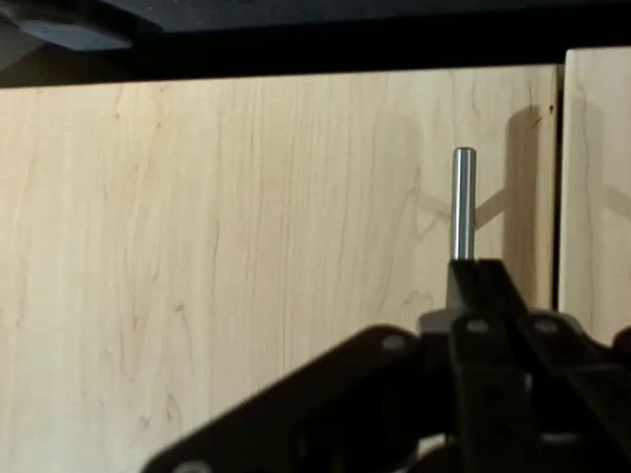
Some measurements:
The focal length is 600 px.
depth order point [508, 87] vs point [50, 292] - farther:
point [50, 292]
depth at point [148, 429] (cm):
38.2
point [60, 254] depth value (cm):
41.3
straight-line distance point [99, 70] to point [60, 254] (cm):
16.1
farther from camera (point [272, 1] vs point [99, 70]):
point [99, 70]
